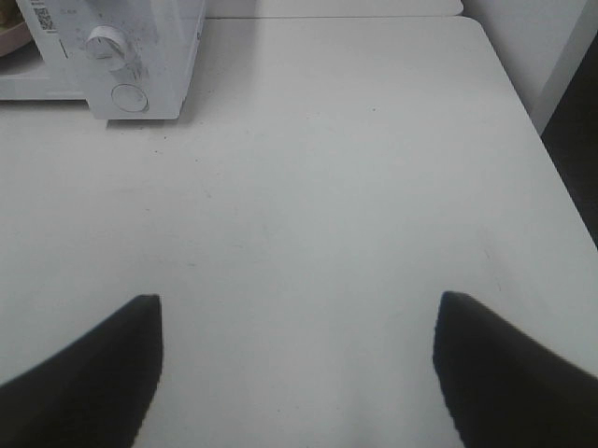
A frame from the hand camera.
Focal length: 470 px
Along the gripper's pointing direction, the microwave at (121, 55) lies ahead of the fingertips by 35.8 cm.
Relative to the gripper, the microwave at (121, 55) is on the left.
